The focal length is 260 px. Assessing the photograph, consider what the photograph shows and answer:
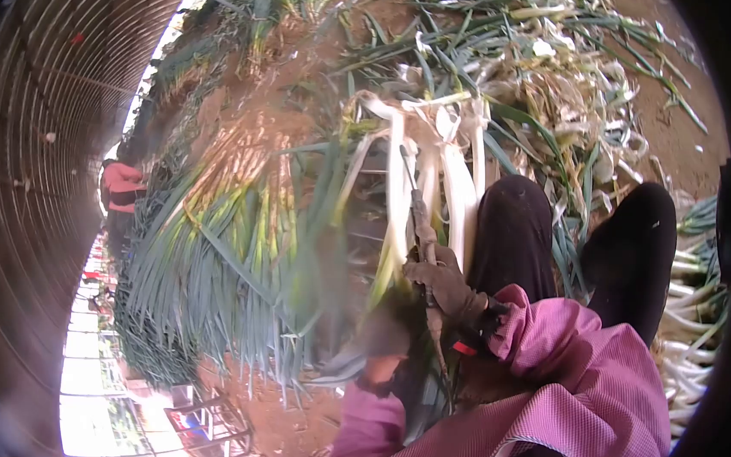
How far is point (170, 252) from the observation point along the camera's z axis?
708 millimetres

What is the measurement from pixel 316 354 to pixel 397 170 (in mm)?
499

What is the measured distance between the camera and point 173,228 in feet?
2.404

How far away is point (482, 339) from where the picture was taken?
313 mm

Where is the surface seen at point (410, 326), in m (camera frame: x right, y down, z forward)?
(0.077, 0.161, 0.412)

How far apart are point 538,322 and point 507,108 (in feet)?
1.634

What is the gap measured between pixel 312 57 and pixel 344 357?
5.214ft

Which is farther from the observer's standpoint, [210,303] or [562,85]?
[210,303]

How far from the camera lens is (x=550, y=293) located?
33.6 cm

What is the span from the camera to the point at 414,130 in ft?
1.760

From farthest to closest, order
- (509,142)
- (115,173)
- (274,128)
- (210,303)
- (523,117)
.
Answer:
(115,173), (274,128), (210,303), (509,142), (523,117)

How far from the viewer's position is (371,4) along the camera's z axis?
114.6cm

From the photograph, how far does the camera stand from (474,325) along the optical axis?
0.317 m

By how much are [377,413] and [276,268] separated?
1.582ft

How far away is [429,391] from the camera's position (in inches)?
14.18

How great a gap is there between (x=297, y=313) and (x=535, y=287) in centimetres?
55.4

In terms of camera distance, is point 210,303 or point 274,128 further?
point 274,128

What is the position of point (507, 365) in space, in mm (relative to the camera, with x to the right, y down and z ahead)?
(203, 188, 294)

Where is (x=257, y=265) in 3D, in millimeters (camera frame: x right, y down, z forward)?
(-311, 110, 716)

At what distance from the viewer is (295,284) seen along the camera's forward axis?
0.665 m

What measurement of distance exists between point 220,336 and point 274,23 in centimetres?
208.5

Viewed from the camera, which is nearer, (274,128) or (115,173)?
(274,128)

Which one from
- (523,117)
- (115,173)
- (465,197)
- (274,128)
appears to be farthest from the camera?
(115,173)
